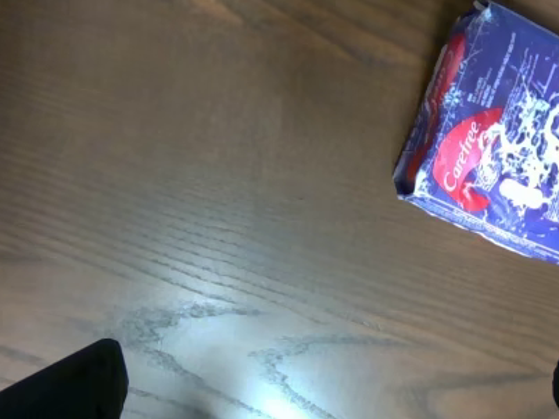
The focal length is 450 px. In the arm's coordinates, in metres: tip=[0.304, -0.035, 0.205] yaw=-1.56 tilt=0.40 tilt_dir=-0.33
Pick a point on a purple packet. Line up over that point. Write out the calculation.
Purple packet: pixel (506, 161)
Where the gripper would land: (293, 230)
Offset right in the picture: about 0.119 m
Offset up in the picture: about 0.047 m
Picture right, in the arm's axes = (cos(yaw), sin(yaw)) = (cos(-1.56), sin(-1.56)) = (0.011, -1.000)
Picture up, in the arm's axes = (-sin(yaw), cos(yaw)) = (1.000, 0.011)
Move = offset right * picture right + offset up * picture up = 0.119 * (0.011, -1.000) + 0.047 * (1.000, 0.011) = (0.048, -0.118) m
New position = tip + move = (0.304, -0.035) + (0.048, -0.118) = (0.352, -0.153) m
Length of the move = sqrt(0.048^2 + (-0.118)^2) = 0.127 m
Lined up before moving (within 0.02 m)? 0.127 >= 0.02, so no
